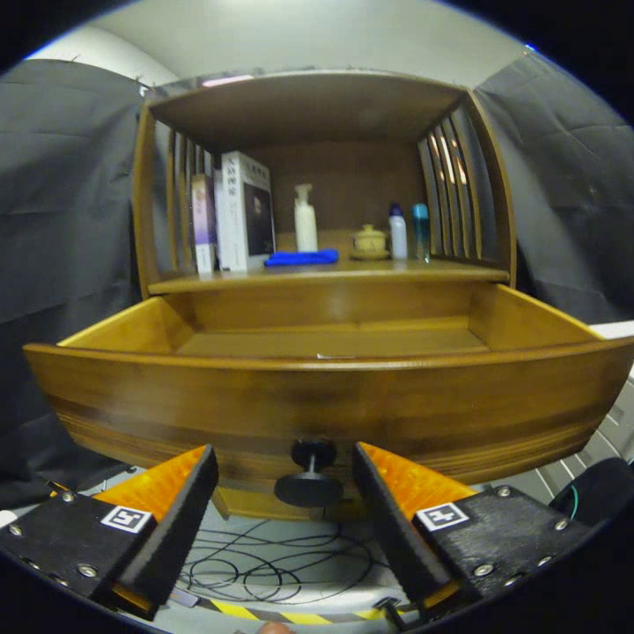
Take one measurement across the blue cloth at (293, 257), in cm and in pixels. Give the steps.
Real span ≈ 13.7 cm
Opposite edges: (267, 259), (337, 256)
Span in the image = √((337 − 267)² + (259 − 256)²) = 70 px
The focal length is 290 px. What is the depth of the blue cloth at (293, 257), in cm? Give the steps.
Depth = focal length × real span / span in the image = 290 × 13.7 / 70 = 56.8 cm
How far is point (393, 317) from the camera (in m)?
0.44
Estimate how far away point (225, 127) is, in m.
0.45
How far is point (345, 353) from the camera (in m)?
0.39
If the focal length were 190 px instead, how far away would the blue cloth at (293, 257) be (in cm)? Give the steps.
Depth = focal length × real span / span in the image = 190 × 13.7 / 70 = 37.2 cm
